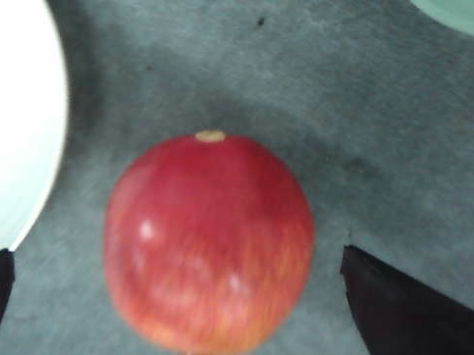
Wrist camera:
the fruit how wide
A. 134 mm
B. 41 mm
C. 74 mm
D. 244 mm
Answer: C.
